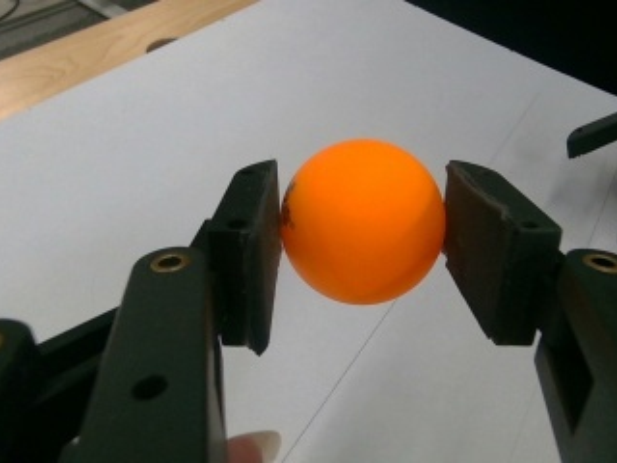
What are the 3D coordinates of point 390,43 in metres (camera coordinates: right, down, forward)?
(0.088, -0.200, 0.437)

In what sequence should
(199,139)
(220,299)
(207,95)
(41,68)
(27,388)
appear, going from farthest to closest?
1. (41,68)
2. (207,95)
3. (199,139)
4. (220,299)
5. (27,388)

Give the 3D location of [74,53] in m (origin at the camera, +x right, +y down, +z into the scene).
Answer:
(-0.222, -0.170, 0.409)

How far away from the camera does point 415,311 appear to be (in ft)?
0.820

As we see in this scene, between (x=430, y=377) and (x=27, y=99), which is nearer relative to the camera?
(x=430, y=377)

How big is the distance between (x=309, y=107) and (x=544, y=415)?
28.2 cm

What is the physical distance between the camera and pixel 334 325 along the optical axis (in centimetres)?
24.0

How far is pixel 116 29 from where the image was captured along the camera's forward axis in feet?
1.444

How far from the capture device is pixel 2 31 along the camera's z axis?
5.043ft

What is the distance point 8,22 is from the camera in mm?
1575

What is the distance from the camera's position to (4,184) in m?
0.280

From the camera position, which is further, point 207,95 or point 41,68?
point 41,68

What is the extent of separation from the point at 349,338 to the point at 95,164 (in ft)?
0.693

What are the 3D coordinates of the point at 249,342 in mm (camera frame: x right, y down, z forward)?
(-12, 24, 90)

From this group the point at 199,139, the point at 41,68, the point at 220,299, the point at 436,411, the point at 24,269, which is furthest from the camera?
the point at 41,68

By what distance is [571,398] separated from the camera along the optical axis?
69 millimetres

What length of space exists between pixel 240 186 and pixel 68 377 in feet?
0.170

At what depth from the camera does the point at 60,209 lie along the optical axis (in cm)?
27.2

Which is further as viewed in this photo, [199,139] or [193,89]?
[193,89]

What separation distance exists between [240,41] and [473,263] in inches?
15.26

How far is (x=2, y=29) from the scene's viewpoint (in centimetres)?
154.3

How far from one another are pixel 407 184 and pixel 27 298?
0.736ft

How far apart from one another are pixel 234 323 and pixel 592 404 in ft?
0.214
